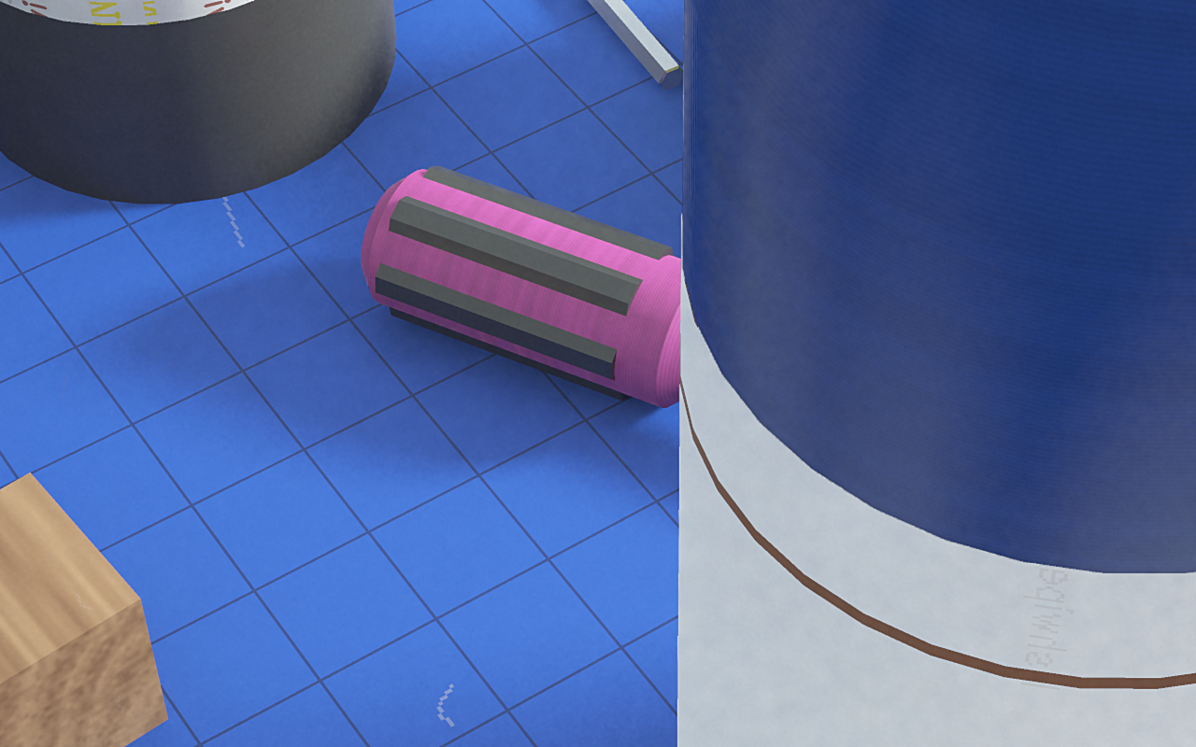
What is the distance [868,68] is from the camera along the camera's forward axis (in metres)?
0.209

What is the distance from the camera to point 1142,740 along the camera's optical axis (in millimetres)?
251

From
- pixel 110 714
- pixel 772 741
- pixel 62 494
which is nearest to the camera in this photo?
pixel 772 741

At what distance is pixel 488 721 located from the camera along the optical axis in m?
0.405

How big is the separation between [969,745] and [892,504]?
3.1 centimetres

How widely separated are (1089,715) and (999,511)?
28 millimetres

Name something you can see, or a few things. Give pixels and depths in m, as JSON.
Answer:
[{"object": "screwdriver", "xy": [529, 283], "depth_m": 0.433}]

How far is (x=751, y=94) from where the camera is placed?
0.219 m

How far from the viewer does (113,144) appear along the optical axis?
46.5 cm

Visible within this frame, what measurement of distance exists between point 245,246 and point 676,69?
0.081m

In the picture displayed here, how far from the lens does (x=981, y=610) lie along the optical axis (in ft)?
0.789

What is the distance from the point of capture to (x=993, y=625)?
241 mm

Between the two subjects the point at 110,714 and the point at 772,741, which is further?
the point at 110,714

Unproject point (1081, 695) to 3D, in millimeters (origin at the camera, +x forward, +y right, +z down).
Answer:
(246, 42, 28)

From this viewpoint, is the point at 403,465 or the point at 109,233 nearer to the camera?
the point at 403,465

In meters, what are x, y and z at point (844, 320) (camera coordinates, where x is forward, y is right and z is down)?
(0.225, 0.020, -0.004)

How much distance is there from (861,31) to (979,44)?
10 mm

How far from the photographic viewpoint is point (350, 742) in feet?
1.321
